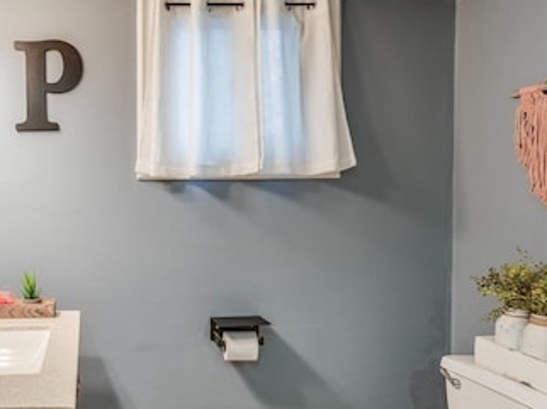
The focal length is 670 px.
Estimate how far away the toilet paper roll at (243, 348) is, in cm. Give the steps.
Edge pixels: (223, 346), (260, 346)
Actual size ≈ 12.7 cm
Apparent size = 260 − 223 = 37 px
Depth = focal length × actual size ÷ apparent size = 670 × 12.7 ÷ 37 = 230.0 cm
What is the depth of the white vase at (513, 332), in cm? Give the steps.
Edge pixels: (517, 309), (506, 348)
Actual size ≈ 11.3 cm
Apparent size = √((517 − 506)² + (348 − 309)²) = 41 px
Depth = focal length × actual size ÷ apparent size = 670 × 11.3 ÷ 41 = 184.7 cm
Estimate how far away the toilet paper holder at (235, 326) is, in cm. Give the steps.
Edge pixels: (209, 326), (270, 324)
Actual size ≈ 21.6 cm
Apparent size = √((270 − 209)² + (326 − 324)²) = 61 px
Depth = focal length × actual size ÷ apparent size = 670 × 21.6 ÷ 61 = 237.2 cm
